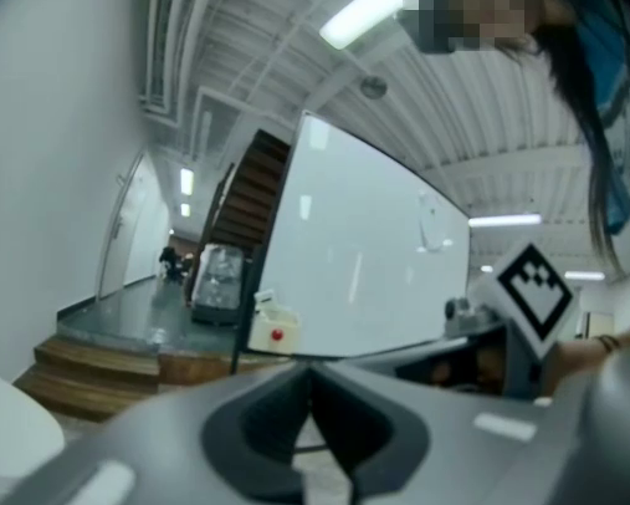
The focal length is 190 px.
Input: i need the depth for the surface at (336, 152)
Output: The camera is 28.1 inches from the surface at (336, 152).
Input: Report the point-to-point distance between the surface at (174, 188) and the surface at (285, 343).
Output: Best guess: 181.3 inches.
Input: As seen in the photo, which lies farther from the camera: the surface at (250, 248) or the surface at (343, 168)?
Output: That would be the surface at (250, 248).
